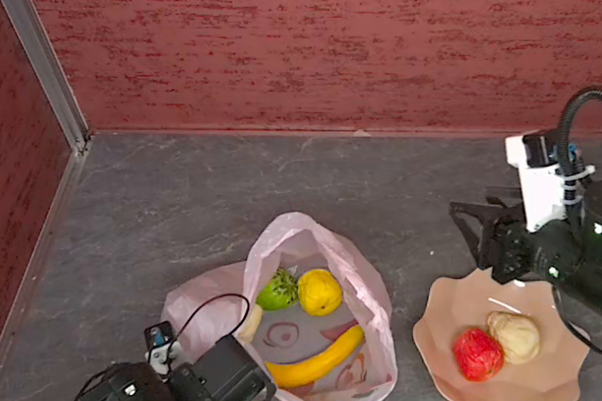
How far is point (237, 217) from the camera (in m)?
1.107
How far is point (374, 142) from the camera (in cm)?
123.0
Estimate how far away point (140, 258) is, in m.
1.055
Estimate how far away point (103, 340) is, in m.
0.954
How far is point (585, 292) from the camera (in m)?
0.532
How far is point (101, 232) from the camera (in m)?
1.089
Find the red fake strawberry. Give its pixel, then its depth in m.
(477, 355), 0.869 m
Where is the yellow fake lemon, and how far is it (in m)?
(318, 288), 0.940 m
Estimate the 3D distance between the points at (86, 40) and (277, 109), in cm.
36.9
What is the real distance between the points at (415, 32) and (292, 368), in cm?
60.3
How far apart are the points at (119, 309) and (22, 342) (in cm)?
14.9
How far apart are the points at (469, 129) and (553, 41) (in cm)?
24.2
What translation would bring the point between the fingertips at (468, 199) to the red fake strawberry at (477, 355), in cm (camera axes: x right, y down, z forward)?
5.3, 22.3, 20.0
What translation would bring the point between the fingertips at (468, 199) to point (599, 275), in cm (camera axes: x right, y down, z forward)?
8.3, 6.3, -14.7
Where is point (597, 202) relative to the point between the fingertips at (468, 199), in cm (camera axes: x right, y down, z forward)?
6.5, 0.0, -18.5
